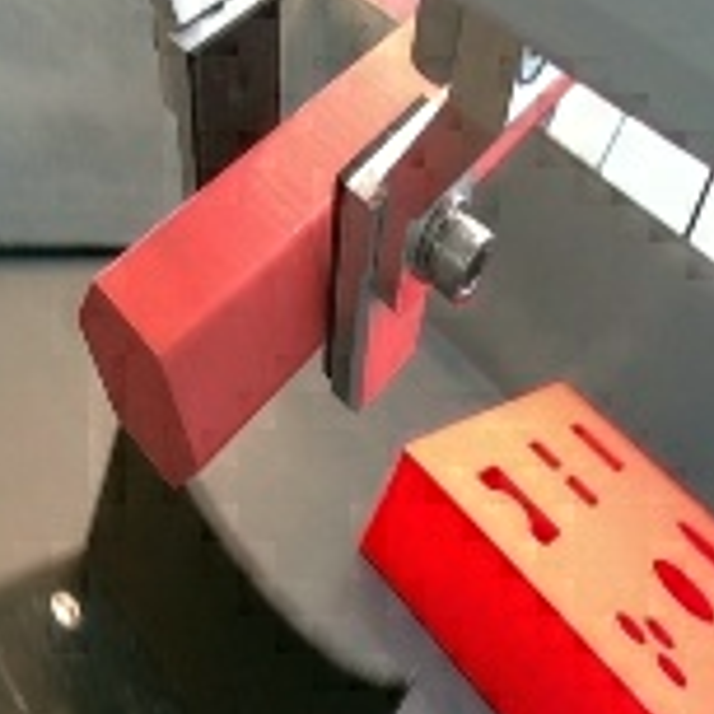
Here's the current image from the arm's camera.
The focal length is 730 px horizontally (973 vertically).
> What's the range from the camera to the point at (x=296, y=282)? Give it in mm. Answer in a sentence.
Seen from the camera, the point at (x=296, y=282) lies at a depth of 122 millimetres.
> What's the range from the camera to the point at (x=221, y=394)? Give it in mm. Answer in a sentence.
Seen from the camera, the point at (x=221, y=394) lies at a depth of 117 millimetres.
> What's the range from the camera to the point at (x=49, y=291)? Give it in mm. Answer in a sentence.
Seen from the camera, the point at (x=49, y=291) lies at a depth of 384 millimetres.
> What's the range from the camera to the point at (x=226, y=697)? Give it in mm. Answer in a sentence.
Seen from the camera, the point at (x=226, y=697) lies at a depth of 230 millimetres.
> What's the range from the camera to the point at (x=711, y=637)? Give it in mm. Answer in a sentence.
Seen from the camera, the point at (x=711, y=637) lies at a depth of 375 millimetres.
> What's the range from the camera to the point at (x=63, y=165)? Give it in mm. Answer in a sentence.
Seen from the camera, the point at (x=63, y=165) lies at a depth of 420 millimetres.
